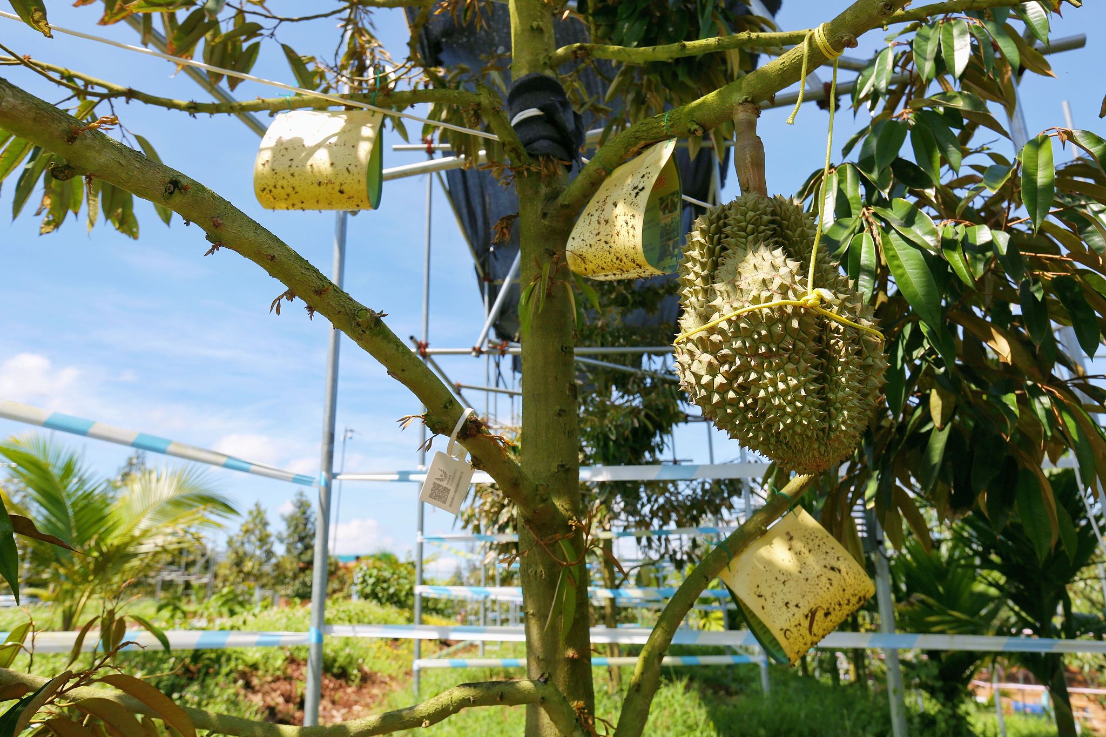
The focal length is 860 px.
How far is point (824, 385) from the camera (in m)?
0.809
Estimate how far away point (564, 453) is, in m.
1.057
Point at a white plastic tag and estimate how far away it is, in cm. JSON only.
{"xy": [449, 474], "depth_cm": 96.7}
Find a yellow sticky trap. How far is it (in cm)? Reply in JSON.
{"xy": [796, 586], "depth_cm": 101.6}
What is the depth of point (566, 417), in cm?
107.0
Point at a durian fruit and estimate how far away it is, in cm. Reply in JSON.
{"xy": [775, 348], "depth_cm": 78.4}
